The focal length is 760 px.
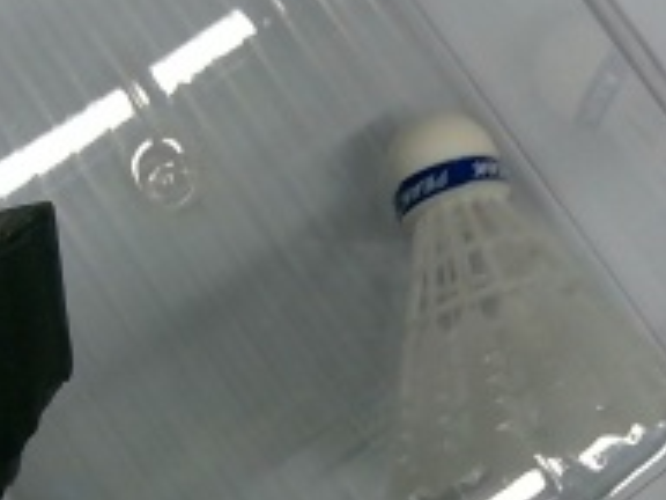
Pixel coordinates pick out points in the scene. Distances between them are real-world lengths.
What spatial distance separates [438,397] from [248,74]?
0.302ft

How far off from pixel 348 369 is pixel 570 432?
0.056 m

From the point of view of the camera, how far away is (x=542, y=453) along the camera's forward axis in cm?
18.3

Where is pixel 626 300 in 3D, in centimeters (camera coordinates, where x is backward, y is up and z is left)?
(-18.4, -1.2, -7.3)

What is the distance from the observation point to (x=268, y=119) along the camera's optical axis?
186mm

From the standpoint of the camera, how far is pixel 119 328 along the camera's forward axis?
18.5 cm

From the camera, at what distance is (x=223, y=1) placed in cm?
18.8

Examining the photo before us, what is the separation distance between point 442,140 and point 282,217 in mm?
44

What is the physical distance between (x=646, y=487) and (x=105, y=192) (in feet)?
0.493

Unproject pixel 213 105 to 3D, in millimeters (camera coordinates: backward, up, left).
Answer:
(-187, 36, 30)

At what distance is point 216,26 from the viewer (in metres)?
0.187

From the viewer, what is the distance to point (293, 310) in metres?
0.185

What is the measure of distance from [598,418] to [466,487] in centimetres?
3.6

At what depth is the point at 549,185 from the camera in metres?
0.185

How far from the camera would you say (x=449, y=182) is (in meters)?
0.163

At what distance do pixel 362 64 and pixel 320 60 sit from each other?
0.034 ft

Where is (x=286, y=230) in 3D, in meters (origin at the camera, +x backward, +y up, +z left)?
(-0.186, 0.005, 0.011)

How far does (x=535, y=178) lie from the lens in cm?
18.6
